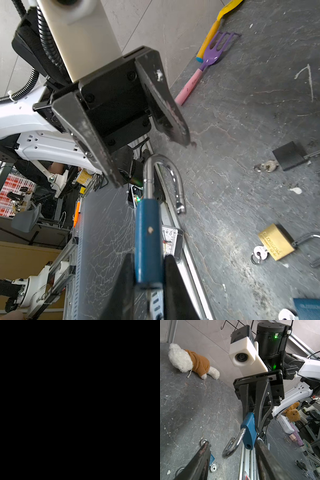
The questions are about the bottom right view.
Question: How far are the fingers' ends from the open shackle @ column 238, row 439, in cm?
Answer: 1.1cm.

